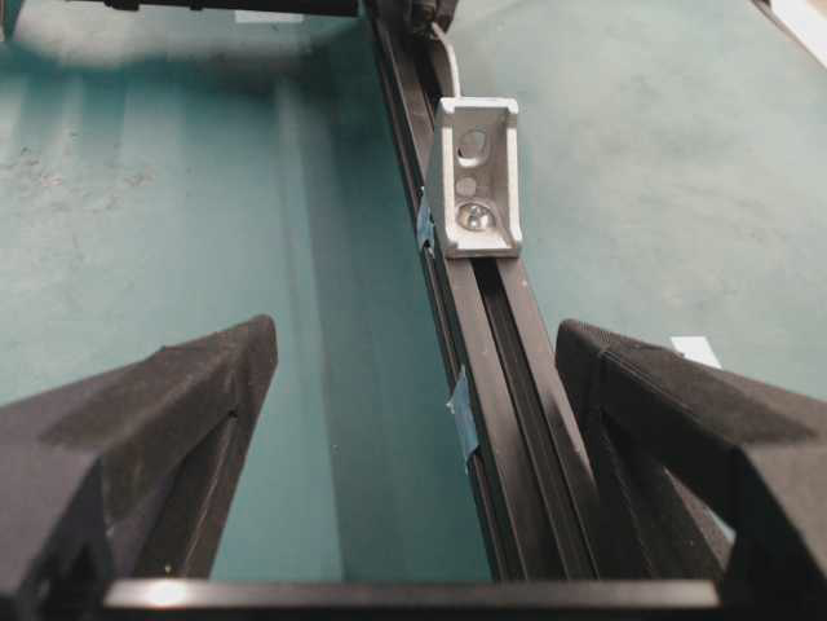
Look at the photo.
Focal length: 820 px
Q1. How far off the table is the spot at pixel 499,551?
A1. Its height is 0.026 m.

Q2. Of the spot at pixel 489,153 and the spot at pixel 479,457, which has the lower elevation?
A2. The spot at pixel 479,457 is lower.

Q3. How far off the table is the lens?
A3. The camera is at 0.164 m.

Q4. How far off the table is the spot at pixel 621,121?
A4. It's 0.000 m up.

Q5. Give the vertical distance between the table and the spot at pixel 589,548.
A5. It's 0.037 m up.

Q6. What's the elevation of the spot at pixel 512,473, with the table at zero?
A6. Its height is 0.035 m.

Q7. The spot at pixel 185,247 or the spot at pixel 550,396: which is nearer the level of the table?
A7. The spot at pixel 185,247 is lower.

